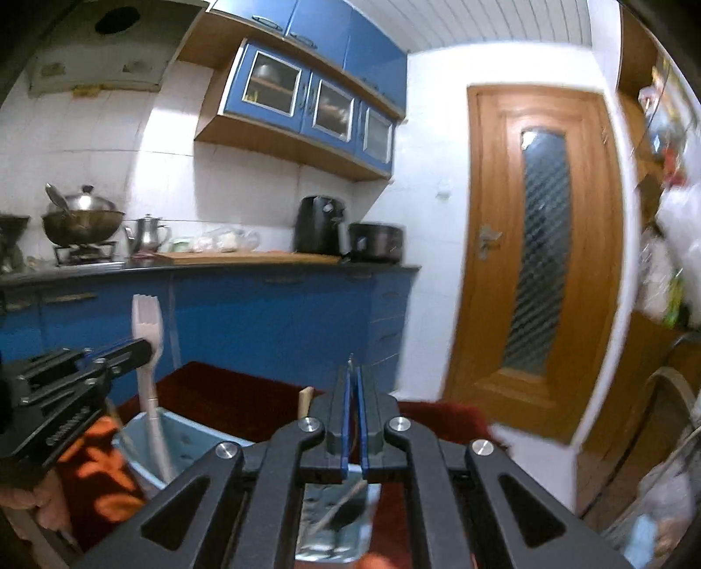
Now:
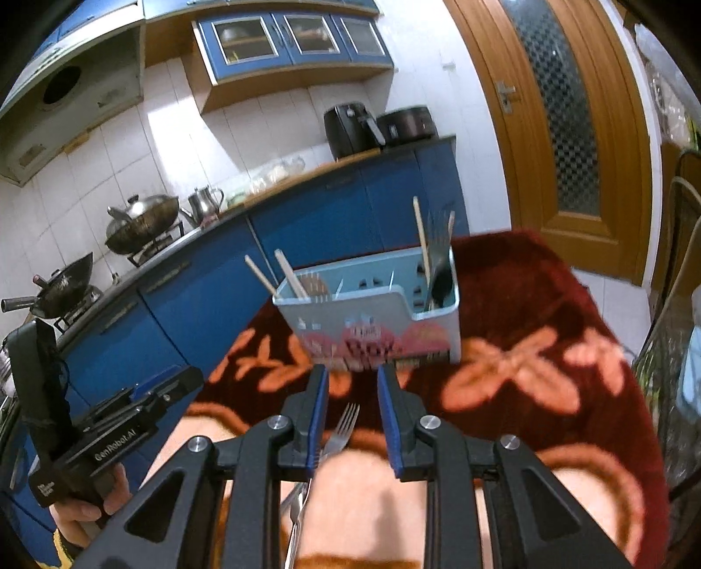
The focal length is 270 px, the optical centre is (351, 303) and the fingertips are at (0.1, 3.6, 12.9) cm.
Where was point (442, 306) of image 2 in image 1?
[339, 542]
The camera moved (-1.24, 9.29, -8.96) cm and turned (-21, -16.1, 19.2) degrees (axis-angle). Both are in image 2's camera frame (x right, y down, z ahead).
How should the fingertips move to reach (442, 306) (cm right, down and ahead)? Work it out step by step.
Same point in image 1: (339, 542)
Lens distortion: too large to triangulate
Depth by eye: about 27.7 cm
Right of the camera: about 9.8 cm
Down from the camera: about 0.3 cm
From the fingertips = (right, down, depth) - fingertips = (9.8, 0.3, 27.7) - (0.1, 3.6, 12.9) = (9.7, -3.3, 14.8) cm
Between the fingers? no
